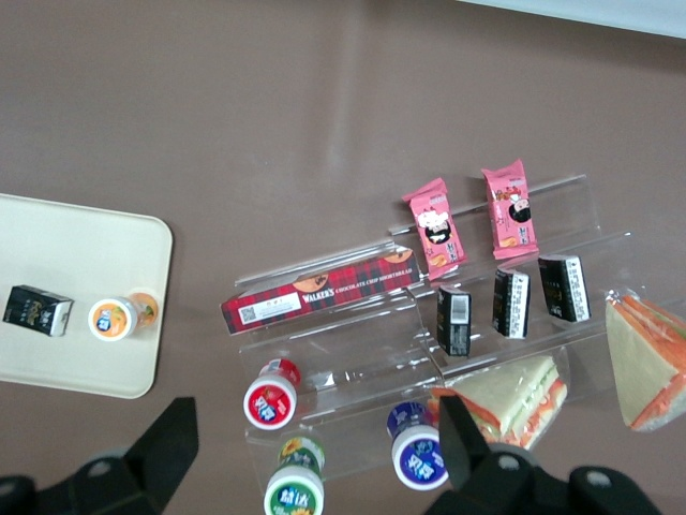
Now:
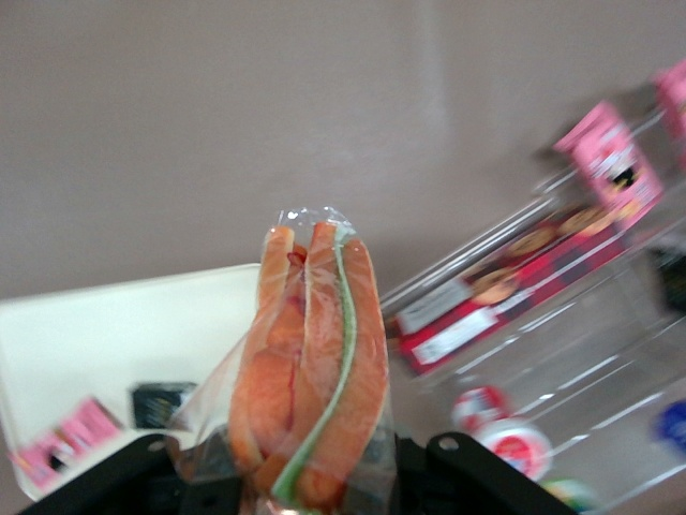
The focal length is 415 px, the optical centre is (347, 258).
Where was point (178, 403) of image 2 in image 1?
[51, 311]
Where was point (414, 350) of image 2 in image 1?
[239, 310]
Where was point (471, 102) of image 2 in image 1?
[357, 149]
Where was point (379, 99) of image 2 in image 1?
[290, 125]
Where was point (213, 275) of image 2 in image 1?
[118, 216]
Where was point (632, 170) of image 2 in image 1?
[448, 231]
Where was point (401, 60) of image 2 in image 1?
[314, 102]
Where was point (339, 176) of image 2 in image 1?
[241, 172]
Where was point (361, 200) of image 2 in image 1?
[253, 195]
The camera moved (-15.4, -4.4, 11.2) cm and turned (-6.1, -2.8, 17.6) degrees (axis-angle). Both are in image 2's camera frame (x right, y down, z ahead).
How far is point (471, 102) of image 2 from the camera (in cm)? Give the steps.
In image 1: (357, 149)
Lens distortion: small
With the camera's turn undone = (357, 149) rotated by (6.1, 2.8, -17.6) degrees = (336, 100)
Disparity in x = 336 − 471 = -135 px
Pixels from centre = 336 − 347 = -11 px
Depth = (focal length × move right − pixels from centre × move ahead) / disparity = (415 × (-15.4) − (-11) × 11.2) / (-135) = (-6391 − (-123.2)) / (-135) = -6267.8 / (-135) = 46.4 cm
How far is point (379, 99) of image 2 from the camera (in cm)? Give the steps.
In image 1: (290, 125)
Lens distortion: small
With the camera's turn undone = (290, 125) rotated by (6.1, 2.8, -17.6) degrees = (263, 98)
Disparity in x = 263 − 379 = -116 px
Pixels from centre = 263 − 347 = -84 px
Depth = (focal length × move right − pixels from centre × move ahead) / disparity = (415 × (-15.4) − (-84) × 11.2) / (-116) = (-6391 − (-940.8)) / (-116) = -5450.2 / (-116) = 47.0 cm
